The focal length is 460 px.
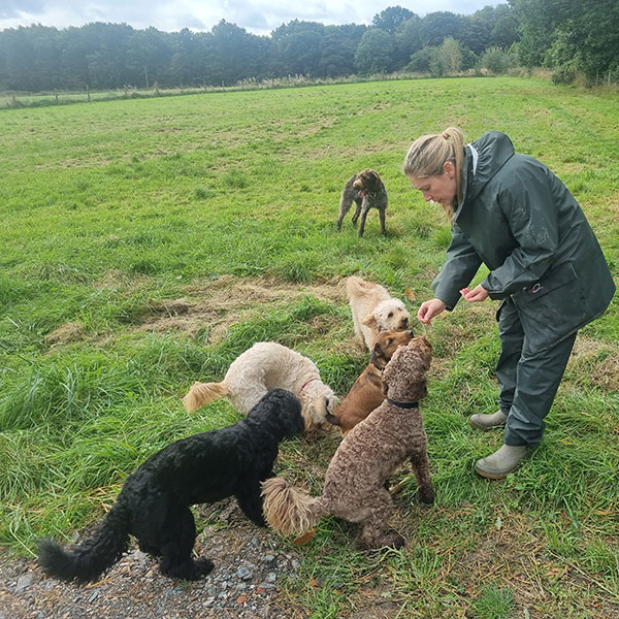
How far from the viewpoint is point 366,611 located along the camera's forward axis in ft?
7.52

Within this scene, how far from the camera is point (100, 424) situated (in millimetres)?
3545

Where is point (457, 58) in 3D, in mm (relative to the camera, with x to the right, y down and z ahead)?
(19880, -33734, 62094)

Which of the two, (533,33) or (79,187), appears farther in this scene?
(533,33)

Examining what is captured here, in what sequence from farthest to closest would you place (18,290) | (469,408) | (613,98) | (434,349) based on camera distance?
1. (613,98)
2. (18,290)
3. (434,349)
4. (469,408)

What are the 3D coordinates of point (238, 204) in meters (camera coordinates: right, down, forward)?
(-1.53, -2.27, 10.02)

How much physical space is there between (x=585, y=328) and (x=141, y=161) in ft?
46.3

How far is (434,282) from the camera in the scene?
3271 millimetres

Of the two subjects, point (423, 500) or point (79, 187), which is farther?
point (79, 187)

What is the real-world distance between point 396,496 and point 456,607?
0.78 m

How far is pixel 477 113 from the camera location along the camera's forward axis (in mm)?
20031

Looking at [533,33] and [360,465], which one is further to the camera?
[533,33]

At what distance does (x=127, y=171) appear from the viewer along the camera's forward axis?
44.0ft

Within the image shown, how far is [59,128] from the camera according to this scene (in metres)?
23.6

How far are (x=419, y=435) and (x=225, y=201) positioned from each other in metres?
8.60

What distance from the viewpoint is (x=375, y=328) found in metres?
4.28

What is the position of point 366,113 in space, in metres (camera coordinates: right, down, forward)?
(2.85, -9.72, 22.98)

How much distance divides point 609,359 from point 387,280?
2.67 m

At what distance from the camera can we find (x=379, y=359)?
3.49 metres

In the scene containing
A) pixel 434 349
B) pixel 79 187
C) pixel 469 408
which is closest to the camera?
pixel 469 408

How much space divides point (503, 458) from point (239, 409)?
6.36 ft

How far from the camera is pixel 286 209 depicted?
9.44 meters

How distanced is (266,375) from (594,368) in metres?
2.75
